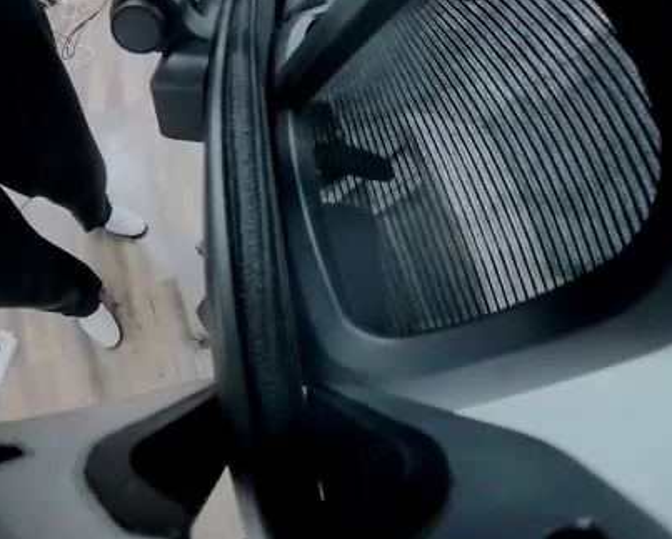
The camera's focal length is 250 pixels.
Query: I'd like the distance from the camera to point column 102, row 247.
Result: That's 78.8 cm.
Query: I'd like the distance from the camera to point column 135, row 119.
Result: That's 95.1 cm.
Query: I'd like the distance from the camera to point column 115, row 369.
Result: That's 73.3 cm.
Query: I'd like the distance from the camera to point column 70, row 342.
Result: That's 64.8 cm.
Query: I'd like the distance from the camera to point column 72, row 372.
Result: That's 62.9 cm.
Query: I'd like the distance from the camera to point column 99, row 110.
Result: That's 84.2 cm.
